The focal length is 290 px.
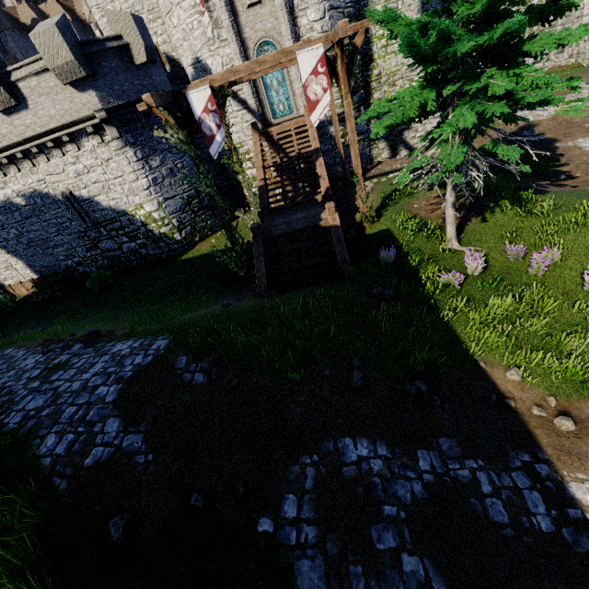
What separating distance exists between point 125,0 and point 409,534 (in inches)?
1104

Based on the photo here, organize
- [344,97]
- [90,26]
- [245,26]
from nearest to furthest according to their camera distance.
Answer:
[344,97] < [245,26] < [90,26]

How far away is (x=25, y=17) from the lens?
45000 millimetres

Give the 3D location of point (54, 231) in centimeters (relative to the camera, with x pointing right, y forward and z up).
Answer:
(-1539, 1891, 405)

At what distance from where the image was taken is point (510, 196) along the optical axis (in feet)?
37.2

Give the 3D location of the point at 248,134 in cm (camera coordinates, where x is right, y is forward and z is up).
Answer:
(-303, 1919, 1040)

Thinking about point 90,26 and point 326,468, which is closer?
point 326,468

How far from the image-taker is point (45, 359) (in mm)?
7930

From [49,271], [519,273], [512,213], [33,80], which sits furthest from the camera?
[49,271]

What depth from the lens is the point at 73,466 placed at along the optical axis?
504 cm

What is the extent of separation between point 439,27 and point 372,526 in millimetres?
9514

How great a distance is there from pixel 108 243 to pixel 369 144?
19.3 metres

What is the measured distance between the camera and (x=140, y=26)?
14.4m

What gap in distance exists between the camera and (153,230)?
18844 millimetres

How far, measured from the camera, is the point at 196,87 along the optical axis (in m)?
9.41

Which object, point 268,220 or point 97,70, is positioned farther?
point 97,70

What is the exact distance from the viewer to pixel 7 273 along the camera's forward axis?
68.3 ft

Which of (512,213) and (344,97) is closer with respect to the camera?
(344,97)

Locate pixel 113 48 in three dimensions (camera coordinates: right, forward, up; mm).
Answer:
(-8712, 14188, 11860)

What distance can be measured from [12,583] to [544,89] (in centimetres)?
1441

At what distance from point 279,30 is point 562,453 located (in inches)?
833

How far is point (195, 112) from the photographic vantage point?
9.85 m

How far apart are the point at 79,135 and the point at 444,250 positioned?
18851 millimetres
